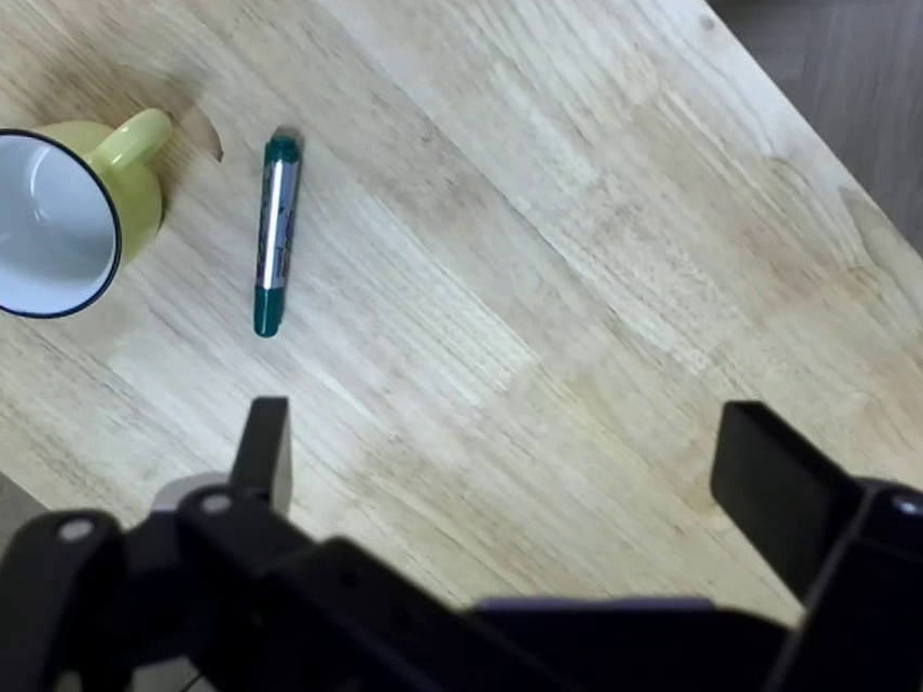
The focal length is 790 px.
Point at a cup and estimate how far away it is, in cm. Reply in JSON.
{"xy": [45, 191], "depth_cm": 46.2}
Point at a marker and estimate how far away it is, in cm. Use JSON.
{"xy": [280, 153], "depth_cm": 43.3}
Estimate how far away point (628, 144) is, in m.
0.43
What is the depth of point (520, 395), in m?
0.49
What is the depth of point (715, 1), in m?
1.03
